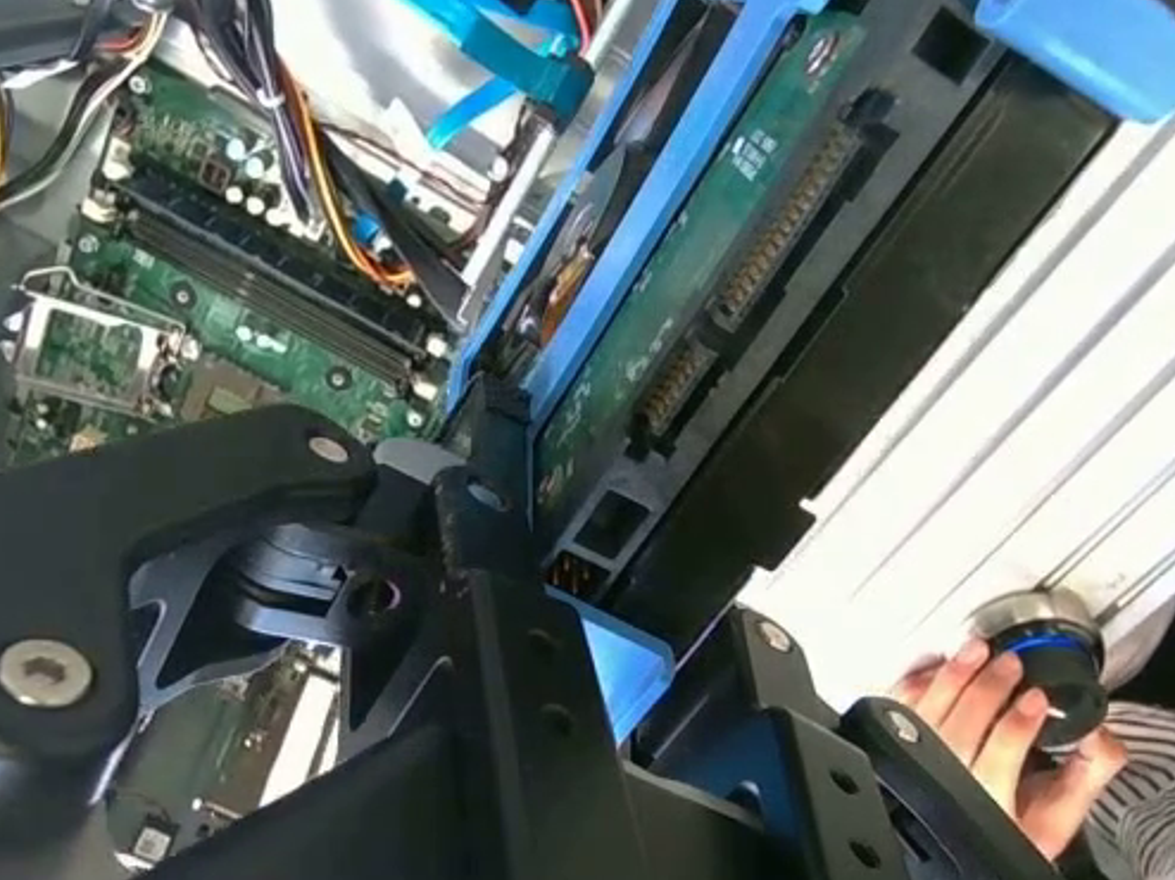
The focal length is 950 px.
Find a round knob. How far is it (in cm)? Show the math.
Position in the image: (1042, 645)
Edges: (1014, 593), (1094, 728)
Size in the image = √((1094 - 1014)² + (728 - 593)²) = 157 px
Actual size ≈ 7.4 cm
Depth = focal length × actual size / size in the image = 950 × 7.4 / 157 = 44.8 cm
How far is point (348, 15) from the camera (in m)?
0.366
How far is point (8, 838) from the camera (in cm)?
6.7
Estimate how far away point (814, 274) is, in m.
0.106
